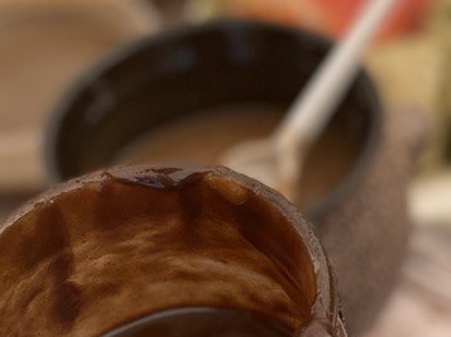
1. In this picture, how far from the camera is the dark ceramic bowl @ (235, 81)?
530 mm or so.
